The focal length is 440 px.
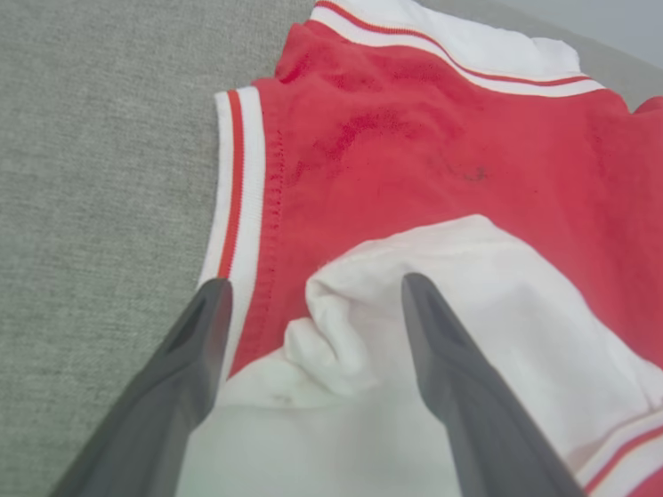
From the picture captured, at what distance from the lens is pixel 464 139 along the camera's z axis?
18.8cm

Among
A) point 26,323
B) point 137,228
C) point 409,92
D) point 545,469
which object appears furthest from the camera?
point 409,92

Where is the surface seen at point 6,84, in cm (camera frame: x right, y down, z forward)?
(-11.1, -5.6, 14.9)

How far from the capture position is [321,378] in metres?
0.12

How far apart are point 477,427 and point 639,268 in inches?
5.90

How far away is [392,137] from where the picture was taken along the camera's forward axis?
6.71 inches

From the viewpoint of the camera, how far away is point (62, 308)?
0.12 m

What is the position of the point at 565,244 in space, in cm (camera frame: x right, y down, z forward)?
(9.5, -0.2, 17.5)

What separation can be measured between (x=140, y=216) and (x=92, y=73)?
66mm

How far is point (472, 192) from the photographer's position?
0.18m

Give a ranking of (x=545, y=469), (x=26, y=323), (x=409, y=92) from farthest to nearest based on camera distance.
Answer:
(x=409, y=92)
(x=26, y=323)
(x=545, y=469)

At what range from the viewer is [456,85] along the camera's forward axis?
200mm

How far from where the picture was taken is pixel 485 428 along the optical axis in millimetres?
67

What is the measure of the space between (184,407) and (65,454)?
0.05 metres

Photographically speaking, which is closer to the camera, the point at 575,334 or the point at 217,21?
the point at 575,334

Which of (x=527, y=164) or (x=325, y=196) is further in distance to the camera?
(x=527, y=164)

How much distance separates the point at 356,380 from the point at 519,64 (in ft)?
0.63

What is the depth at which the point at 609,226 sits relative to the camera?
18.6cm

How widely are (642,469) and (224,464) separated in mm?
122

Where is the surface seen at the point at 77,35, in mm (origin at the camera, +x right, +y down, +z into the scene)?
(-98, -83, 169)

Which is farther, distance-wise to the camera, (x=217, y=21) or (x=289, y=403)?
(x=217, y=21)

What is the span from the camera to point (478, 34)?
0.23 meters

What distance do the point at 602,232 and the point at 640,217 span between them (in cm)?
1.7
